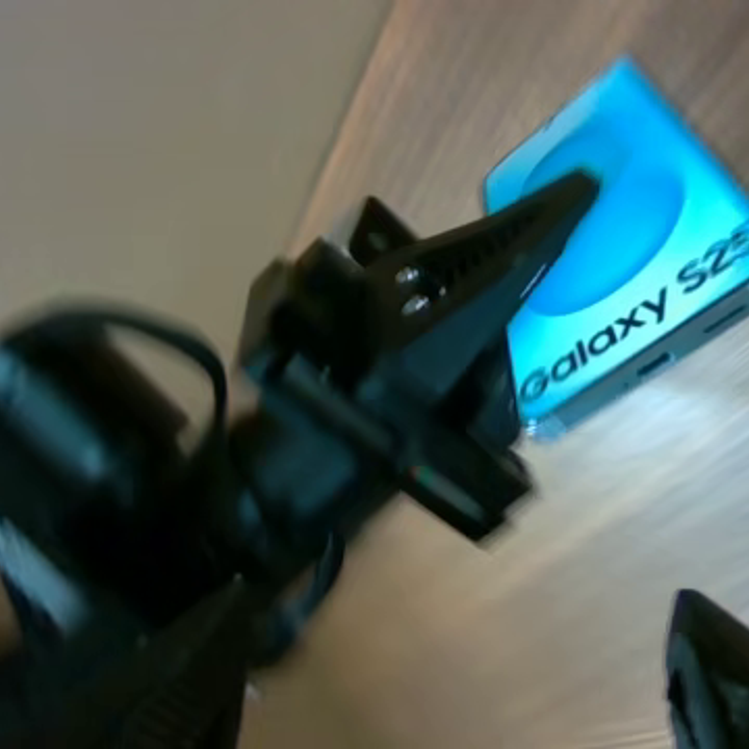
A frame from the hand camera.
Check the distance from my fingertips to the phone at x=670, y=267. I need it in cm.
10.7 centimetres.
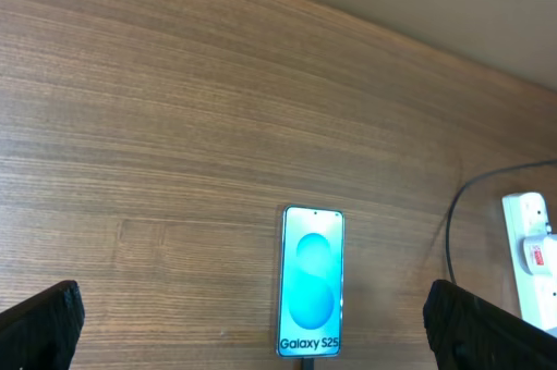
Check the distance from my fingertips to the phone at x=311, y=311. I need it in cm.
28.3 centimetres.
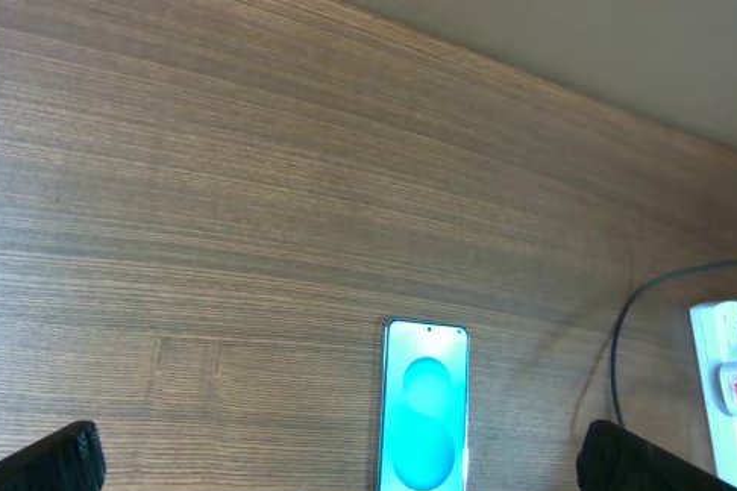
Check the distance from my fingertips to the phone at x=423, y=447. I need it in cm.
28.1 centimetres.
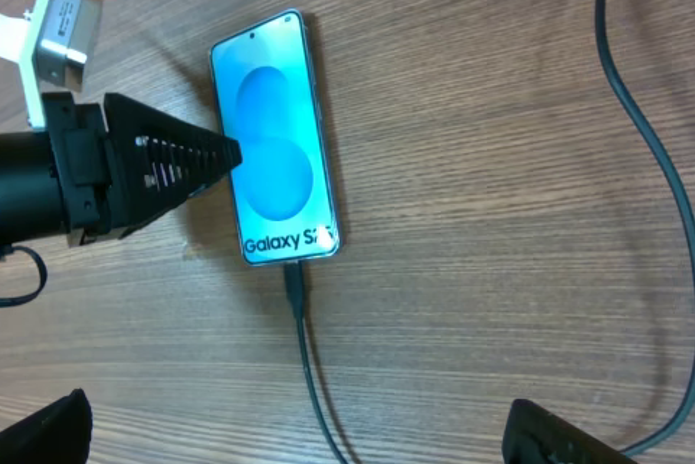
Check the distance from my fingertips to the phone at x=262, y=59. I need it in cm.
24.4 centimetres.
